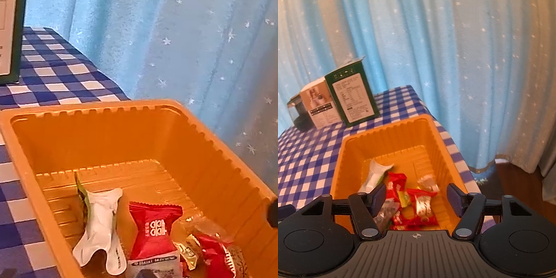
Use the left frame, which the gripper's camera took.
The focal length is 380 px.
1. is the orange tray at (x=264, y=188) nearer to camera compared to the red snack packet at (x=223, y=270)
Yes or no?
no
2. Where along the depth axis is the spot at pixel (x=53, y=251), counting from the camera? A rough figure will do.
22 cm
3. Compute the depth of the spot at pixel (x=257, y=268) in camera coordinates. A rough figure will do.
33 cm
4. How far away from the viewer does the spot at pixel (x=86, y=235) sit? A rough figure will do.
29 cm
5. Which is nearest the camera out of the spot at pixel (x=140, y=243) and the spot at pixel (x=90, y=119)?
the spot at pixel (x=140, y=243)
